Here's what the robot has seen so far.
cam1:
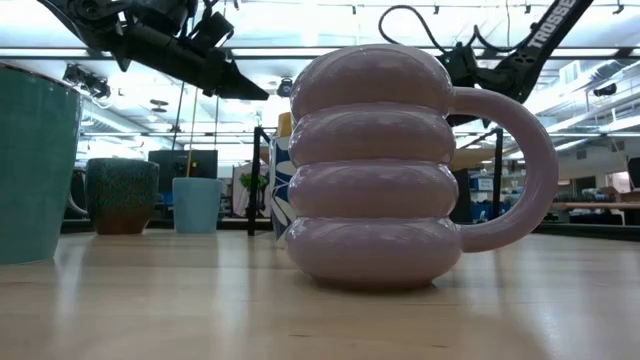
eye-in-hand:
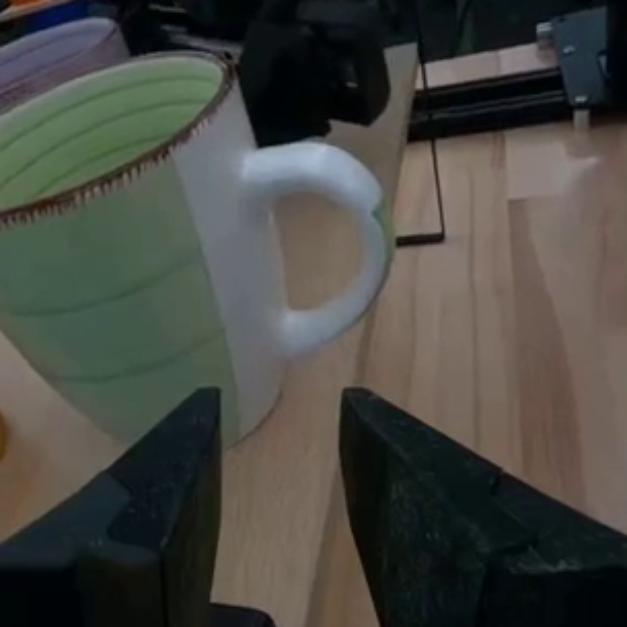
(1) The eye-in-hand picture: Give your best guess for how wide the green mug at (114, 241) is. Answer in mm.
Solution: 110 mm
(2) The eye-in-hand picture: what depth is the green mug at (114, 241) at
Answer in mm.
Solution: 146 mm
